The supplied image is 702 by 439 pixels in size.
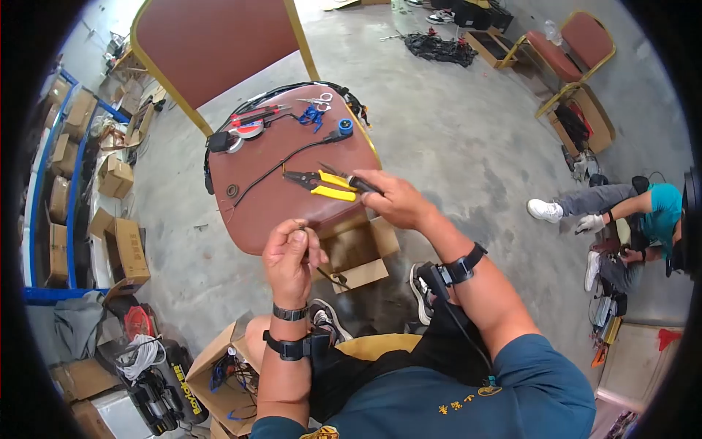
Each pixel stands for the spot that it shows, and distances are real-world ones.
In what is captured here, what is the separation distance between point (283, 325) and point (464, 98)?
4.230 ft

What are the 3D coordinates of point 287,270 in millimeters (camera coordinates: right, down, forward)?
(-95, 64, 292)

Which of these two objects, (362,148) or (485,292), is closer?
(485,292)

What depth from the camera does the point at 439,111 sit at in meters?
0.973

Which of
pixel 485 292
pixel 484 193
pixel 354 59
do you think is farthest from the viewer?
pixel 354 59

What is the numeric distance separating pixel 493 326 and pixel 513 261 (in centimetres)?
77.3

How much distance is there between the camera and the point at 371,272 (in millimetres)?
746

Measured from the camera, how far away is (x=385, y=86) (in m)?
1.002

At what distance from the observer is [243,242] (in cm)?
46.5

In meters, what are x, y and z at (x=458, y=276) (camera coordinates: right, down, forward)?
(0.158, 0.083, 0.318)

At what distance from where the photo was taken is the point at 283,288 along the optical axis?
0.973ft

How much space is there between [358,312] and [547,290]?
998mm

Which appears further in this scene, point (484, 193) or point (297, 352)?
point (484, 193)

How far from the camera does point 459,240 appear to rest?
1.049 ft

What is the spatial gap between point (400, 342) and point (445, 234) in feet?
1.265

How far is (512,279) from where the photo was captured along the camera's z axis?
834mm

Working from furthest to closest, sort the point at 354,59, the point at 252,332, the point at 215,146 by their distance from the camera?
the point at 354,59
the point at 215,146
the point at 252,332

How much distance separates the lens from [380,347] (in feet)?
1.798

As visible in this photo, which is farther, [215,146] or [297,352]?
[215,146]

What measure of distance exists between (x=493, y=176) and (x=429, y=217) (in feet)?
2.765

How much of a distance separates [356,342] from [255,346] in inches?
12.56

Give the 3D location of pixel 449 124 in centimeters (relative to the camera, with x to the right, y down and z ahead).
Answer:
(45.1, -48.1, 95.8)

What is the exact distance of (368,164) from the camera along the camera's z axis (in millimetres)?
479
